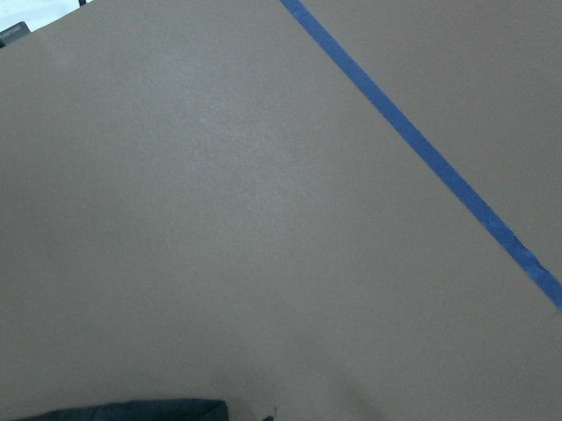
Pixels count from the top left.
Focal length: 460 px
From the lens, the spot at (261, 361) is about 21.9 centimeters away.
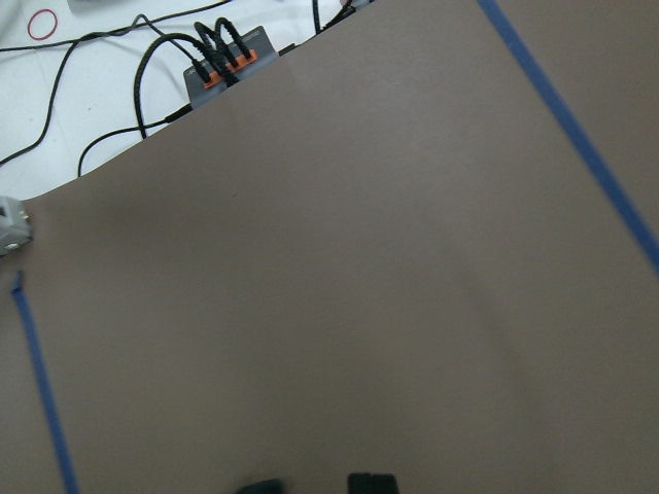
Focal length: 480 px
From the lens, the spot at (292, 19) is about 47.4 centimeters away.
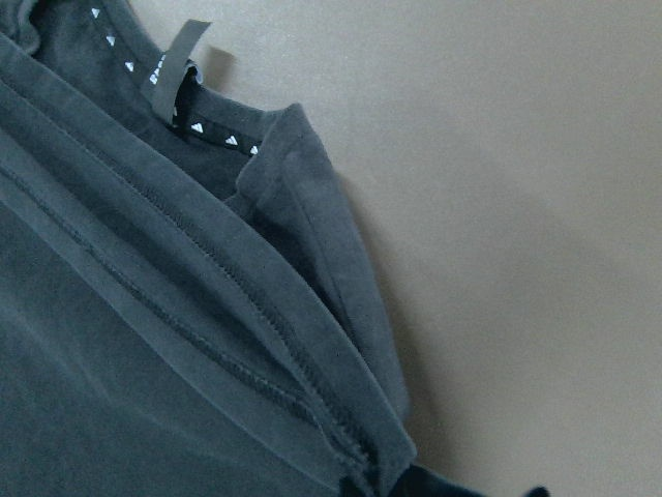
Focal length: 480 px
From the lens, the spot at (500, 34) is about 22.5 centimeters away.
